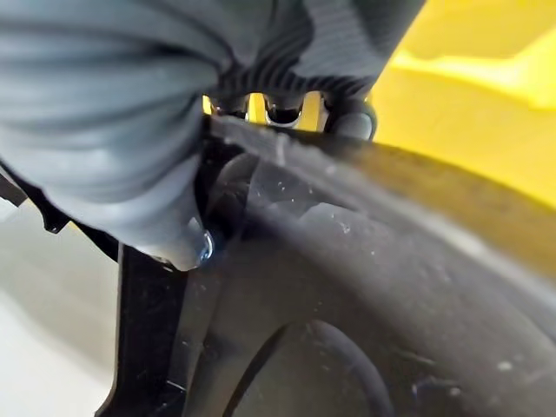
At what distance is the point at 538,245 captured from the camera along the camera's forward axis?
0.129 metres

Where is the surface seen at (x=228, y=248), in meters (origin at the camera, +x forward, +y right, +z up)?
(0.143, -0.019, -0.014)

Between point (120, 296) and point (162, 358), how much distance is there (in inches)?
2.50

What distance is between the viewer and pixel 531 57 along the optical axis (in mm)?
170

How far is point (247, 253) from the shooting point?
0.144 meters

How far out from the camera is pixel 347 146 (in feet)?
0.368

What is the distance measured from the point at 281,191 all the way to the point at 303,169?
2.5cm

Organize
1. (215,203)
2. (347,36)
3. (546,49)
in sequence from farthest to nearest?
(546,49) > (215,203) > (347,36)

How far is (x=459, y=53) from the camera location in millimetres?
183

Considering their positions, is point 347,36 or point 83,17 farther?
point 347,36

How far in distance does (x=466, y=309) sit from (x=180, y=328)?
0.159m

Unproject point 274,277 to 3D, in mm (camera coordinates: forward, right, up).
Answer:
(146, 5, -30)

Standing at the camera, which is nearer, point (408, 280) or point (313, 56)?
point (313, 56)

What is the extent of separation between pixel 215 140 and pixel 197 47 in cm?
3.7

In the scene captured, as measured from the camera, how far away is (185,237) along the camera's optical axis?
97 mm

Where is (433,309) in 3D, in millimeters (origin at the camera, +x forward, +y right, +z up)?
(136, 83, -44)

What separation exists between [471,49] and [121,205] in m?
0.233

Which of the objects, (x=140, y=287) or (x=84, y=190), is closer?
(x=84, y=190)

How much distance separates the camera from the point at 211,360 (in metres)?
0.167

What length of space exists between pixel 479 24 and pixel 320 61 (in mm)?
188

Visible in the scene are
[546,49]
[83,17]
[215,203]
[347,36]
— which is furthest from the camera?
[546,49]

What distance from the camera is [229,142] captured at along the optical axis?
0.086m

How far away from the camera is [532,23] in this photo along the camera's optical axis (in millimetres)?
168
